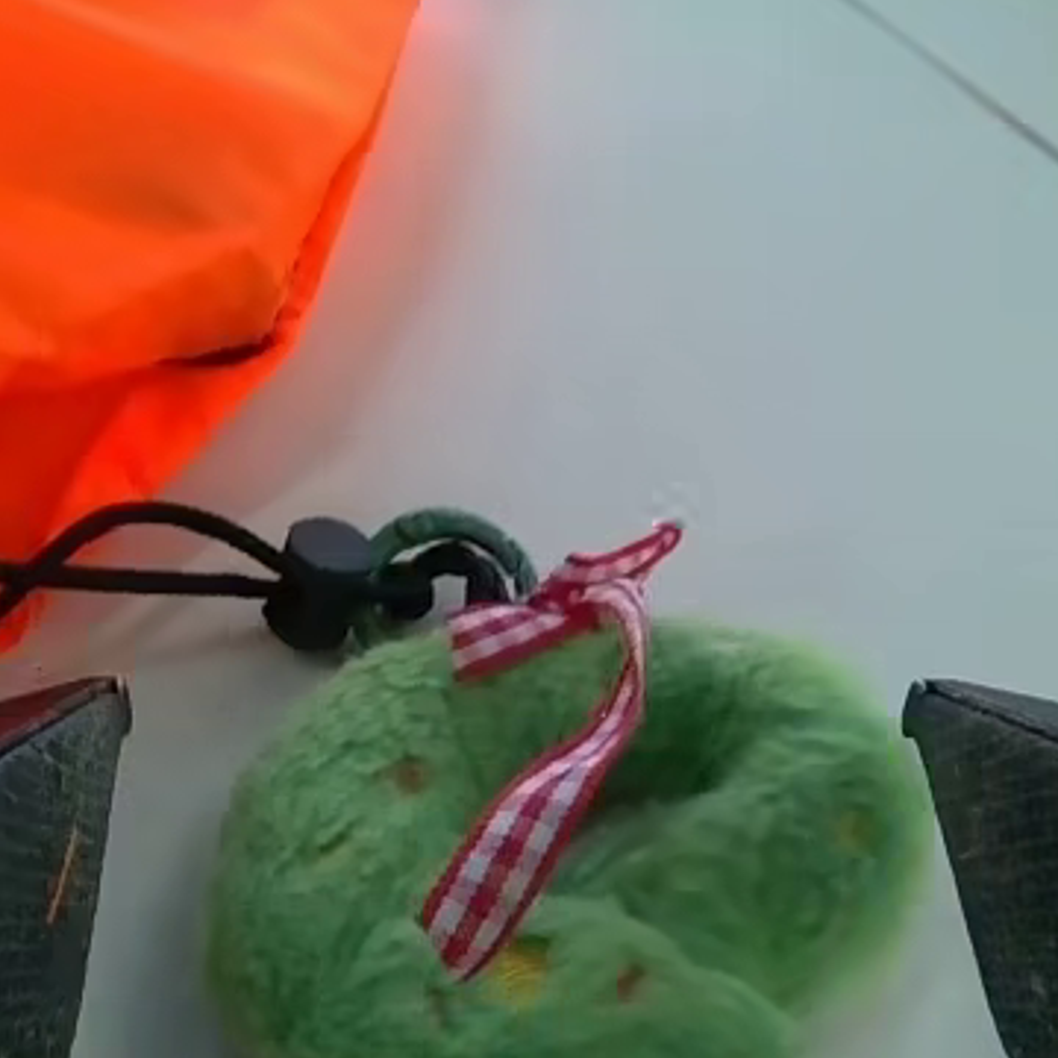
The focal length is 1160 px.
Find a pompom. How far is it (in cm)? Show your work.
Position in the image: (565, 909)
Opposite edges: (210, 901), (920, 873)
Span in the image = sqrt((920 - 210)^2 + (901 - 873)^2) = 711 px
True span ≈ 6.4 cm
Distance from the camera = focal length * true span / span in the image = 1160 * 6.4 / 711 = 10.4 cm
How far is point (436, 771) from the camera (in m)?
0.109
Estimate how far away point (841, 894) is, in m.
0.102
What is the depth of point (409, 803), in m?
0.106
